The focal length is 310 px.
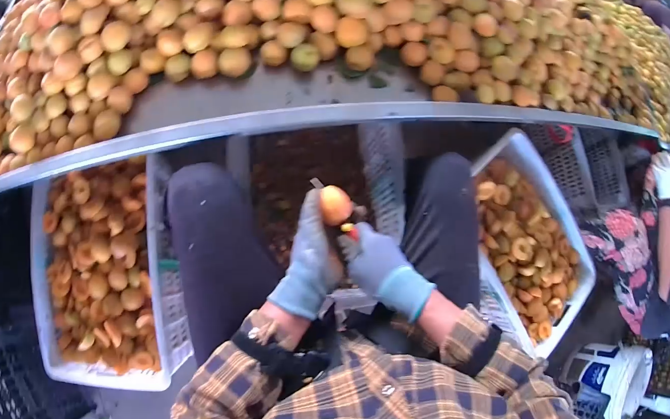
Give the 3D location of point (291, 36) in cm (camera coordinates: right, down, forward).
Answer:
(-6.3, -28.7, 45.7)

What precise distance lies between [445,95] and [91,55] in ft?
2.03

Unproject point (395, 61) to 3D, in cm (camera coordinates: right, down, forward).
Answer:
(12.0, -27.7, 53.5)

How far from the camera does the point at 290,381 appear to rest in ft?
1.11

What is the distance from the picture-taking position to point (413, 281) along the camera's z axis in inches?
14.76

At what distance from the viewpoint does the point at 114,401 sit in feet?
2.14

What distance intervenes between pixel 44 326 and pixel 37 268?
140 mm

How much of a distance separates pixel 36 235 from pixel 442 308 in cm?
84.0

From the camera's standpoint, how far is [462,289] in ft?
1.45

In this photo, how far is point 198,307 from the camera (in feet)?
1.19

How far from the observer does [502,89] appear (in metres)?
0.49

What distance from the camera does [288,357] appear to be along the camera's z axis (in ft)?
1.10

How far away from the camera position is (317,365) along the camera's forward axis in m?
0.35

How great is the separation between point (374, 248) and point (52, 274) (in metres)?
0.69

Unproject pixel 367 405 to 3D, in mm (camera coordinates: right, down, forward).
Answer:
(37, 186, 256)

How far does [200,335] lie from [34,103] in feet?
1.66

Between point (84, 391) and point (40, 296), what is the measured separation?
39.6cm

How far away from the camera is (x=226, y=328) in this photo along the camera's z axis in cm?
35.6
